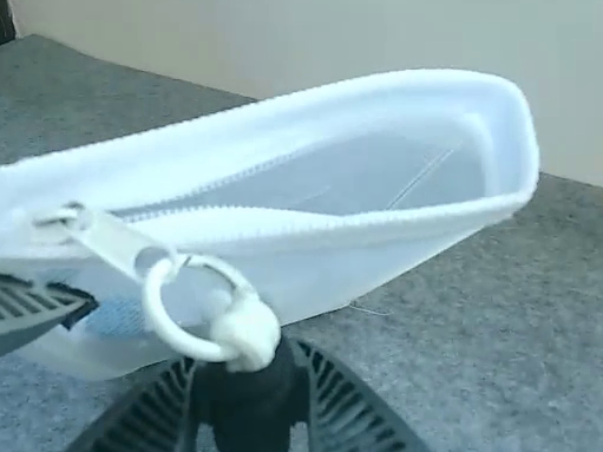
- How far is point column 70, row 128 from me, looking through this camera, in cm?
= 47.8
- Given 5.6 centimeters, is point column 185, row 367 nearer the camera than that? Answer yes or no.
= no
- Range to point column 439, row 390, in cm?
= 26.7
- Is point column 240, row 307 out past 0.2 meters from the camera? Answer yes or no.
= no
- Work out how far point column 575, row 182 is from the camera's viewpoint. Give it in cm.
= 44.5
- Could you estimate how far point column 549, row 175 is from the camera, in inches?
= 17.8
